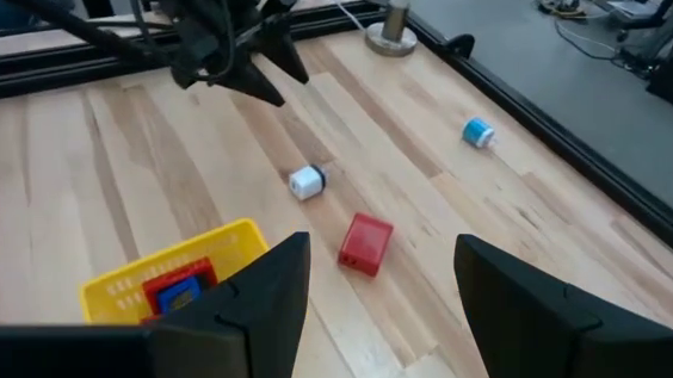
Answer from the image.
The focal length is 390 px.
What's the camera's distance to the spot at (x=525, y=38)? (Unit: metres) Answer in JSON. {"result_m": 2.838}
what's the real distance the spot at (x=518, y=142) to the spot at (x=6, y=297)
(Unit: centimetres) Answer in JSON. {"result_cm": 65.7}
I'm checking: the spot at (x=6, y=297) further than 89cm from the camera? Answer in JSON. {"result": false}
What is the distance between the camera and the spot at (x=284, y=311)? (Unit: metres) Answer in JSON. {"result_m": 0.079}
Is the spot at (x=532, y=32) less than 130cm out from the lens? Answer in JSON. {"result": false}
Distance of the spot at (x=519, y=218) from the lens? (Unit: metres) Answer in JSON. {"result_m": 0.494}
